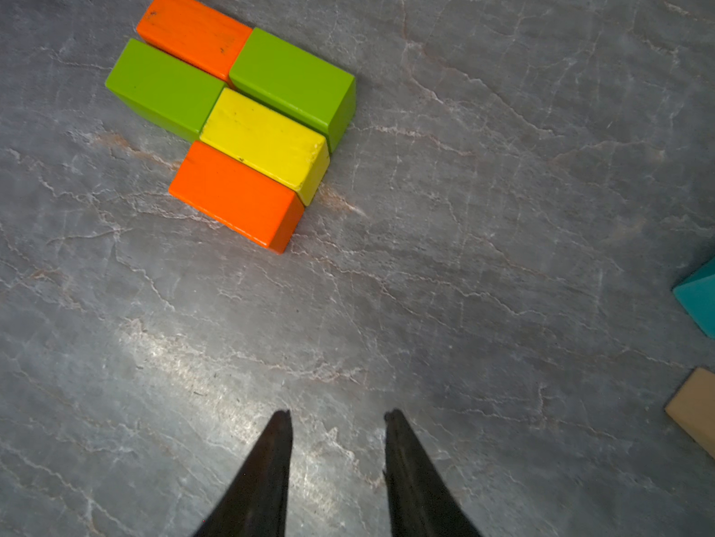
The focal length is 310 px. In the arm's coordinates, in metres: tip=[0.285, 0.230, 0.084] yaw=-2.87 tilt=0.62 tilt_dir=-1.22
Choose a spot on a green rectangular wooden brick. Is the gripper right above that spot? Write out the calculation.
Green rectangular wooden brick: at (167, 89)
Where the gripper would land: (342, 379)
Gap right in the image ≈ -0.091 m
Gap up in the image ≈ 0.142 m
Image right, in the arm's axes = (cos(yaw), sin(yaw)) = (cos(-2.87), sin(-2.87)) = (-0.963, -0.268)
Image up, in the arm's axes = (-sin(yaw), cos(yaw)) = (0.268, -0.963)
Move = gap right × image right + gap up × image up = -0.091 × (-0.963, -0.268) + 0.142 × (0.268, -0.963) = (0.126, -0.112) m
Goal = tip + move = (0.285, 0.230) + (0.126, -0.112) = (0.411, 0.118) m
Length of the move = √(0.126² + (-0.112)²) = 0.169 m
Lined up (within 0.02 m)? 0.169 ≥ 0.02, so no
